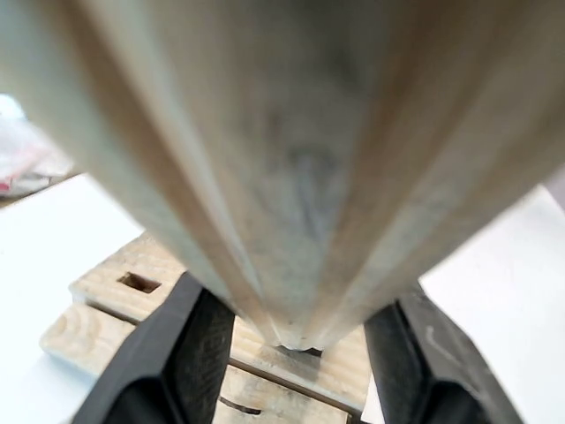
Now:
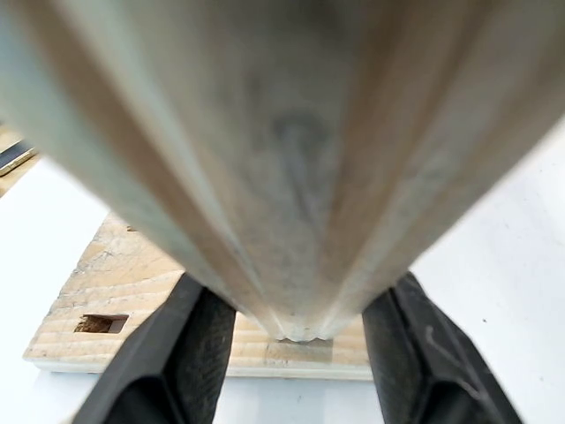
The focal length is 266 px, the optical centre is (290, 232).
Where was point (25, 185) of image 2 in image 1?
hidden
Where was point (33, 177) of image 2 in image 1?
hidden
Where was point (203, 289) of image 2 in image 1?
on the gripper
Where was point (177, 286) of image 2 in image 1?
on the gripper
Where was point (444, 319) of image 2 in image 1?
on the gripper
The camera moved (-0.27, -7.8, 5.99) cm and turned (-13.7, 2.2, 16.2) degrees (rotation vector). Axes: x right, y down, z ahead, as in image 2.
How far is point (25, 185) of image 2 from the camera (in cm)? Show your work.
Same point in image 1: hidden, so can't triangulate
Estimated depth: about 30.5 cm
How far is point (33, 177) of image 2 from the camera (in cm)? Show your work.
Same point in image 1: hidden, so can't triangulate
Estimated depth: about 31.2 cm
